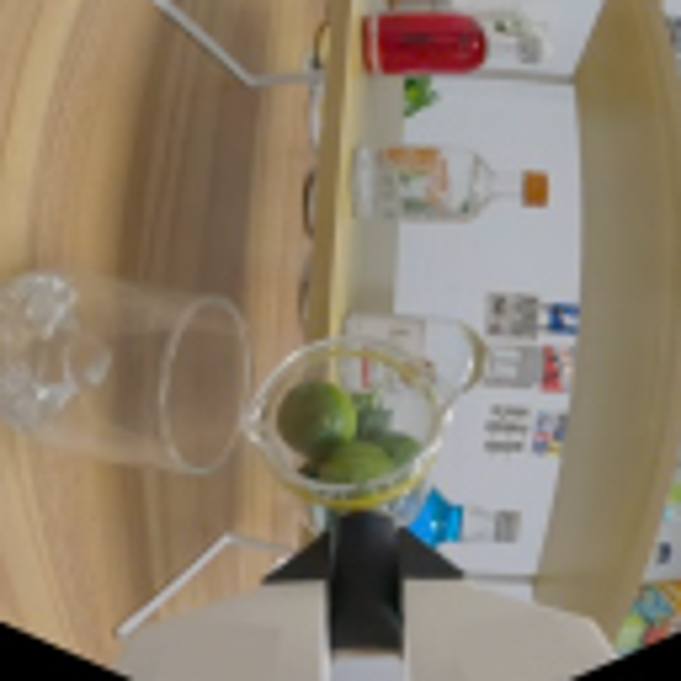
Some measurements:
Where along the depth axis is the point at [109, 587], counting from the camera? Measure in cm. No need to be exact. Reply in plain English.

Roughly 27 cm from the viewpoint.

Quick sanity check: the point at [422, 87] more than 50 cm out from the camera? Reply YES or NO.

YES

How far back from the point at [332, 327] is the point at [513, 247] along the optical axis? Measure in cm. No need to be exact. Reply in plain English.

Depth difference is 168 cm.

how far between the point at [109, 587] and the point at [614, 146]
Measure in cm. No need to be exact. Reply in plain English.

~47 cm

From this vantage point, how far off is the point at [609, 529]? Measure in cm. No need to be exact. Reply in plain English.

I'd estimate 22 cm.

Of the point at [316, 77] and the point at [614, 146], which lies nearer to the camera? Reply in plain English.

The point at [614, 146] sits closer.

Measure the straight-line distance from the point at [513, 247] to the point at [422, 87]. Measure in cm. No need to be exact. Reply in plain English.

About 88 cm apart.

